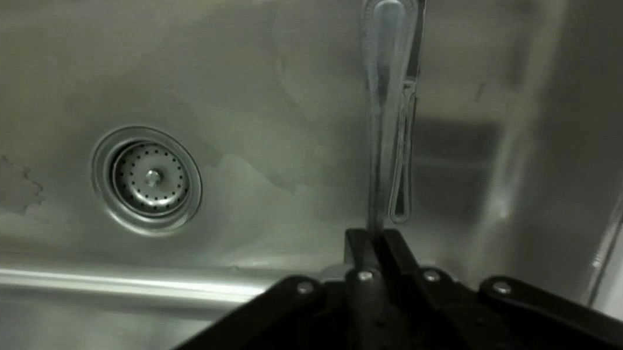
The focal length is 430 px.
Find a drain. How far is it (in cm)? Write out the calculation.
Pixel: (146, 175)
Edges: (117, 130), (175, 227)
Size in the image = √((175 − 117)² + (227 − 130)²) = 113 px
True size ≈ 11.0 cm
Depth = focal length × true size / size in the image = 430 × 11.0 / 113 = 41.9 cm
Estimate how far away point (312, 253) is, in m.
0.439
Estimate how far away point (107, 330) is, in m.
0.412
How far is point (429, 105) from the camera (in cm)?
36.4
